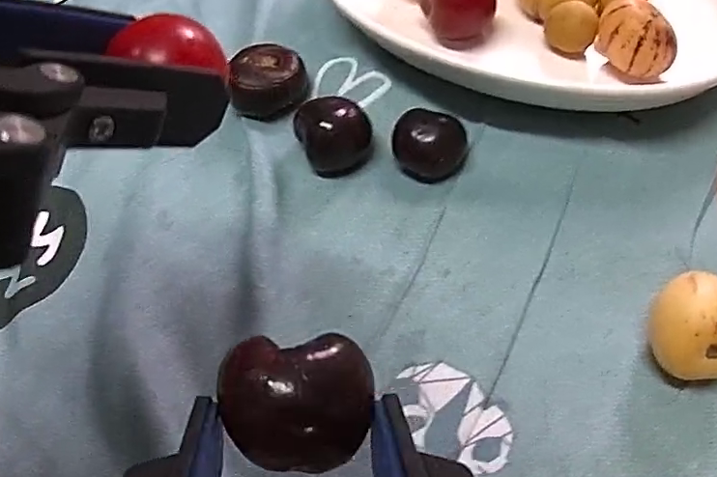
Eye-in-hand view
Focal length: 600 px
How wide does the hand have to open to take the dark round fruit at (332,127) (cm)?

3.0

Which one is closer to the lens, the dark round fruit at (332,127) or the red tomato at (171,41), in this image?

red tomato

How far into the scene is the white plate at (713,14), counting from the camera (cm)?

25.8

